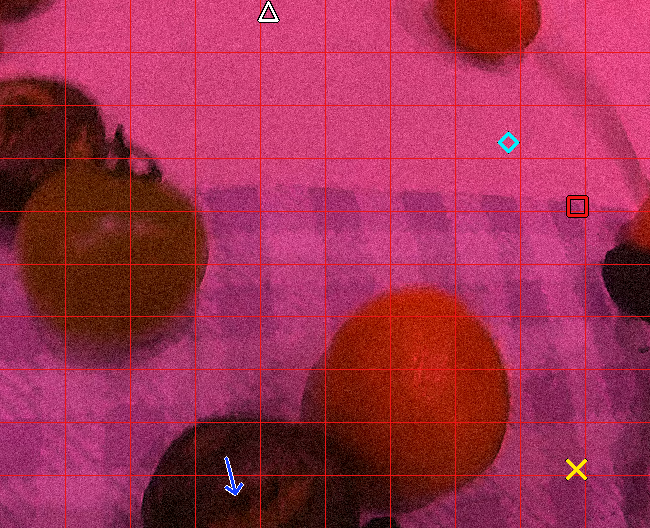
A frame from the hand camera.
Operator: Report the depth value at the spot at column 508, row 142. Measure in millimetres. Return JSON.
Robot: {"answer_mm": 194}
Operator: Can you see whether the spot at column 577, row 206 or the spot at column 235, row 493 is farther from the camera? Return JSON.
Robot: {"answer": "spot at column 577, row 206"}
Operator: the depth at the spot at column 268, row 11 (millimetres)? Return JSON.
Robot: {"answer_mm": 189}
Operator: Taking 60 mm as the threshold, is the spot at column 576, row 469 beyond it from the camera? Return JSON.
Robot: {"answer": true}
